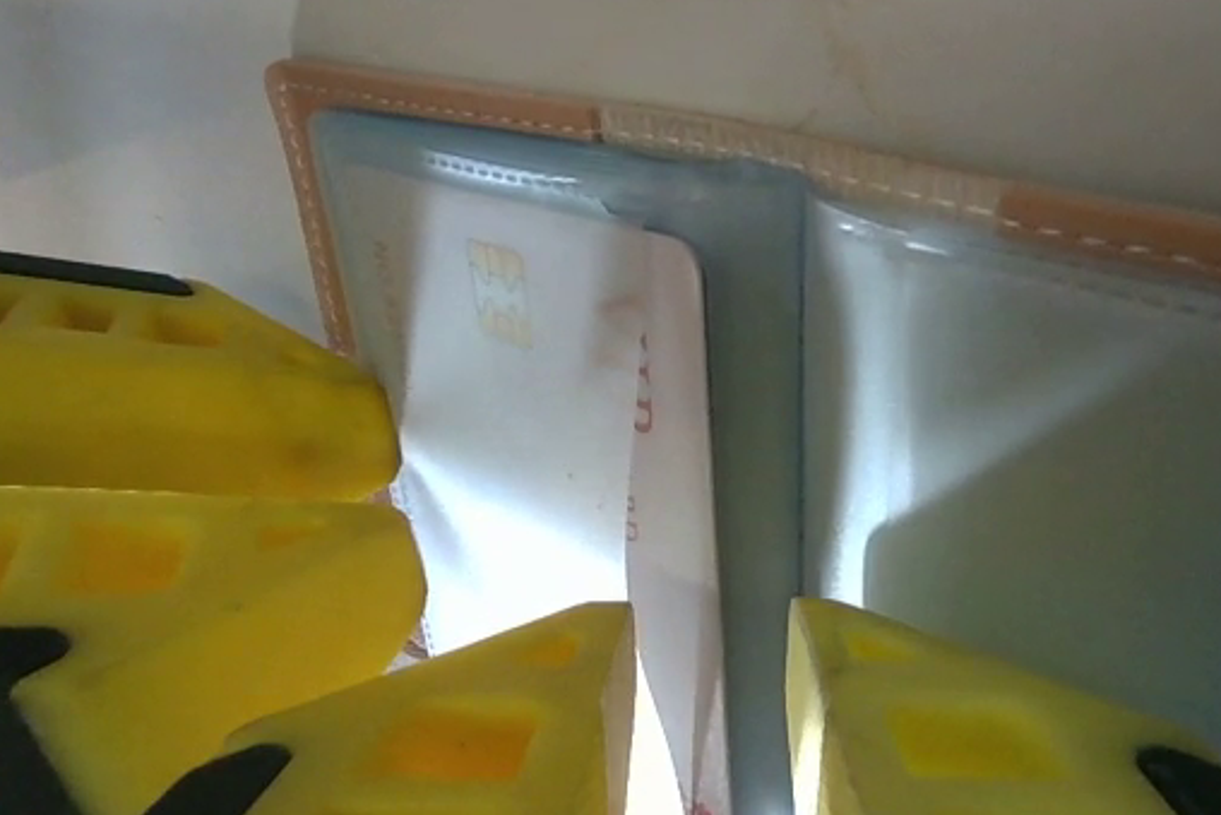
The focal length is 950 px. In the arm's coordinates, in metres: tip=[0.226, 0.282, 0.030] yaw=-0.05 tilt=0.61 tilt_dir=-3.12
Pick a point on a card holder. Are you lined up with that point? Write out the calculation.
Card holder: at (1140, 453)
Going straight down, the gripper lands at: (761, 593)
Gap right in the image ~ 0.031 m
Gap up in the image ~ 0.029 m
Image right, in the arm's axes = (cos(yaw), sin(yaw)) = (cos(-0.05), sin(-0.05)) = (0.999, -0.050)
Image up, in the arm's axes = (-sin(yaw), cos(yaw)) = (0.050, 0.999)
Move = gap right * image right + gap up * image up = 0.031 * (0.999, -0.050) + 0.029 * (0.050, 0.999) = (0.032, 0.027) m
Target = tip + move = (0.226, 0.282) + (0.032, 0.027) = (0.258, 0.309) m
Distance to move = sqrt(0.032**2 + 0.027**2) = 0.042 m
Lined up (within 0.02 m)? 0.042 >= 0.02, so no
